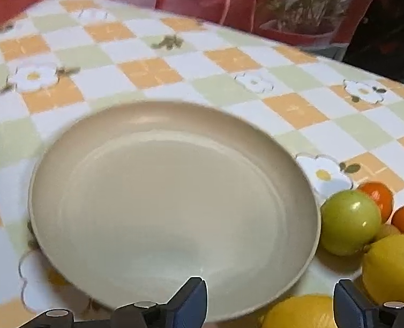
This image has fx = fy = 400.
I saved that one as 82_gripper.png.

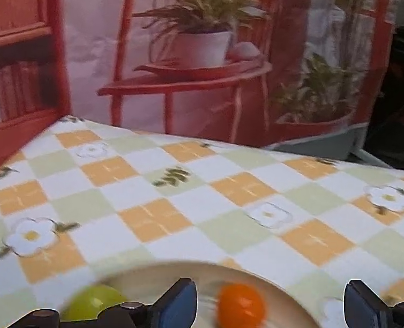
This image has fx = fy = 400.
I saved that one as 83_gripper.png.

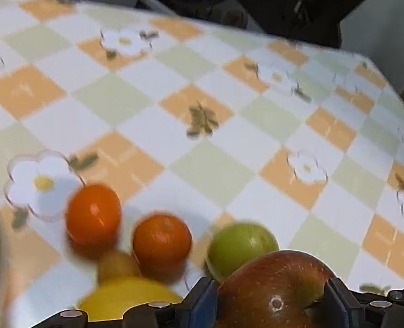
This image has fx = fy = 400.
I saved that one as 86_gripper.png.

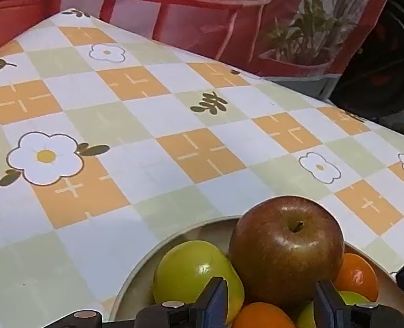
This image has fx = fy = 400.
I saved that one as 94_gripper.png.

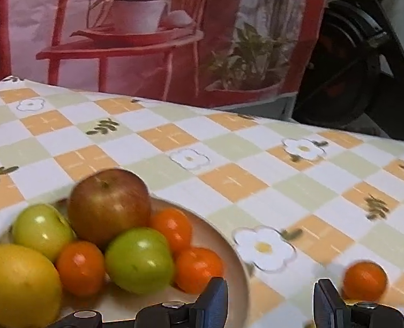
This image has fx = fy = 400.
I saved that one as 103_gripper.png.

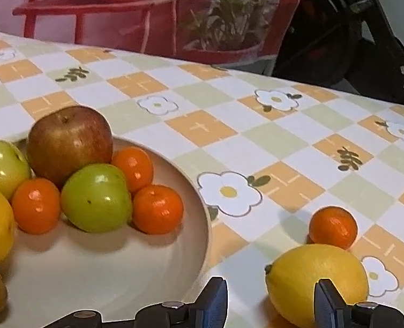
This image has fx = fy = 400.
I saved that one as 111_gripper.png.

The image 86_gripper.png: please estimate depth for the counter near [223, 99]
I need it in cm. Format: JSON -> {"answer_cm": 39.7}
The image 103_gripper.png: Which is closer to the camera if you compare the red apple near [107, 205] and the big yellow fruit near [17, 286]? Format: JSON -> {"answer": "big yellow fruit"}
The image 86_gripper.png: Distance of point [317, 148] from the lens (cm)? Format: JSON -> {"answer_cm": 39.7}
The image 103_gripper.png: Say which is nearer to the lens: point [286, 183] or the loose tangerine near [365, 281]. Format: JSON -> {"answer": "loose tangerine near [365, 281]"}
